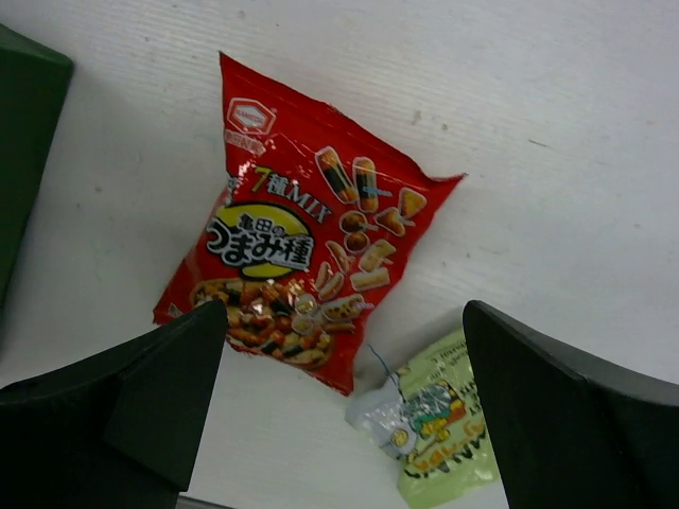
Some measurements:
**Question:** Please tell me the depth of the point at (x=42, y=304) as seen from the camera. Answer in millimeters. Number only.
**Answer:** 237

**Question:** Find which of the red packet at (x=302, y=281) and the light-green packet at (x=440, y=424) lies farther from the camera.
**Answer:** light-green packet

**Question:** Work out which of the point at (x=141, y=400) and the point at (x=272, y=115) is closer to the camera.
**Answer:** point at (x=141, y=400)

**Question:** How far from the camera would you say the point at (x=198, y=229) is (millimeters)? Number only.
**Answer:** 223

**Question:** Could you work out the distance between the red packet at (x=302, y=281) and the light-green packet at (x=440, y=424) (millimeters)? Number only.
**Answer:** 117

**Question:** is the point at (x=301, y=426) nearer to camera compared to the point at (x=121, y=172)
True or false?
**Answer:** False

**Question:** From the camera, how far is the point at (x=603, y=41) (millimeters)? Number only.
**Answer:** 195

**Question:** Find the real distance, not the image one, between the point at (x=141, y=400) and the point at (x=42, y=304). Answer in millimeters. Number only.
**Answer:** 197

